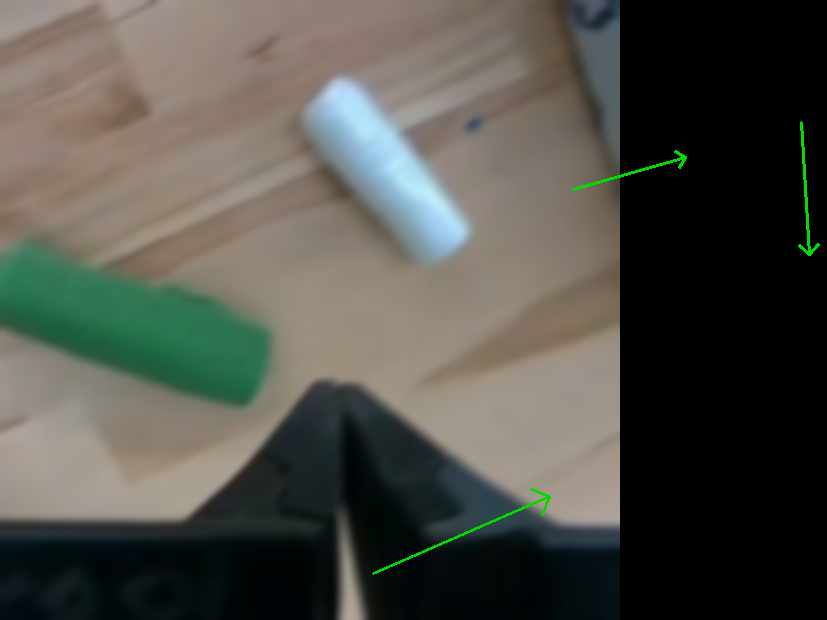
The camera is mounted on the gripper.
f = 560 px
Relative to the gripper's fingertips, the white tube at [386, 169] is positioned three centimetres to the right, three centimetres up and twelve centimetres forward.
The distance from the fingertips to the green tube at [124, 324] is twelve centimetres.
